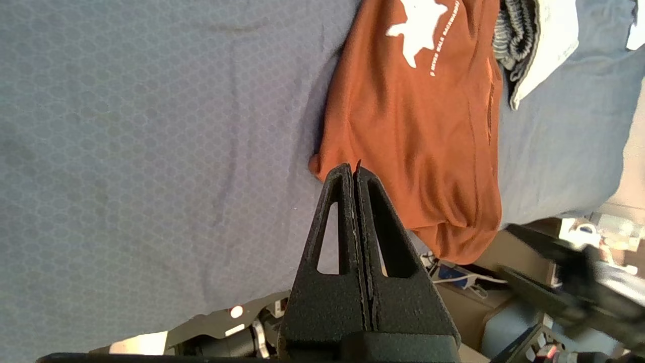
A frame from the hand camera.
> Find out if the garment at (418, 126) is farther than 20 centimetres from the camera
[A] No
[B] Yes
[B] Yes
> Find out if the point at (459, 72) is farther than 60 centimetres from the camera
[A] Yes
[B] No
[B] No
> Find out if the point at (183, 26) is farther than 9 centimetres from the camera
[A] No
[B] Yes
[B] Yes
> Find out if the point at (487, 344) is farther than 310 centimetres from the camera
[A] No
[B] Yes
[A] No
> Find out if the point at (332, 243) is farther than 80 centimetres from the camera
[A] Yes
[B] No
[B] No
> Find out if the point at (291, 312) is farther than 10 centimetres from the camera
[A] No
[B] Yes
[A] No
